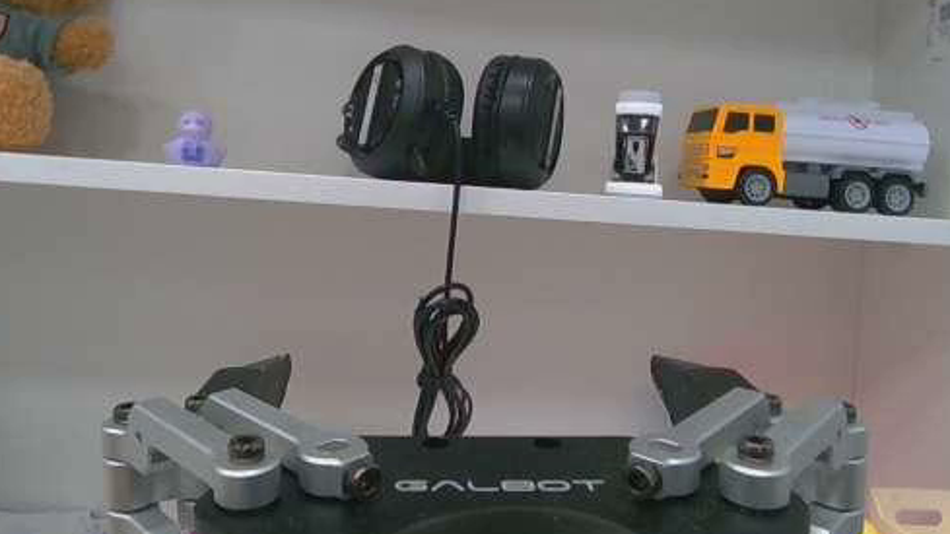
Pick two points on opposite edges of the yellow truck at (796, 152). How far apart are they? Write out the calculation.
Real size ≈ 20.0 cm
Edge pixels: (684, 145), (924, 162)
Apparent size = √((924 − 684)² + (162 − 145)²) = 241 px
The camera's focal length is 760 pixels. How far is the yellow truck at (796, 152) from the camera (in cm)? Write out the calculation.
Distance from the camera = focal length × real size ÷ apparent size = 760 × 20.0 ÷ 241 = 63.1 cm
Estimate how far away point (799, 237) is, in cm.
76.2
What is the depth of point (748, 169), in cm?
61.5
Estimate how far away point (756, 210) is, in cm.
51.2
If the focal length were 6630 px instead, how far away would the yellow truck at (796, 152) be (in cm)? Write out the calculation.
Distance from the camera = focal length × real size ÷ apparent size = 6630 × 20.0 ÷ 241 = 550.2 cm
